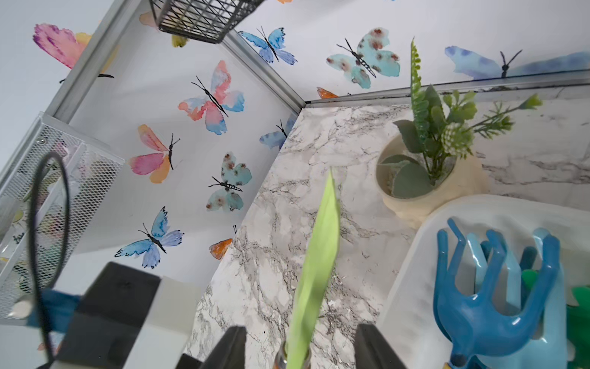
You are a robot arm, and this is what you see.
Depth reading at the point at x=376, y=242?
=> Approx. 13.4 in
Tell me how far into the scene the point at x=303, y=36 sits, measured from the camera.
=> Approx. 18.6 in
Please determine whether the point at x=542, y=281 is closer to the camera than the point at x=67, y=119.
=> Yes
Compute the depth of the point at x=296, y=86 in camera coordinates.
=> Approx. 25.2 in
